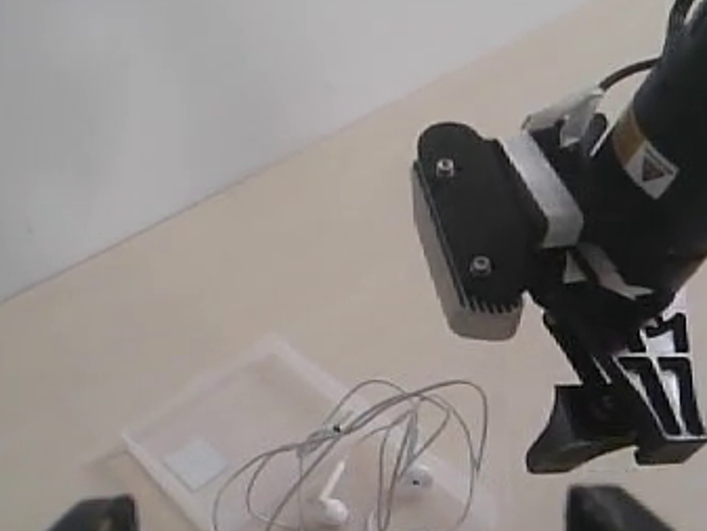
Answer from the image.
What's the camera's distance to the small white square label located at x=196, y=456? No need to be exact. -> 570 millimeters
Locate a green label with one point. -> can't see any green label
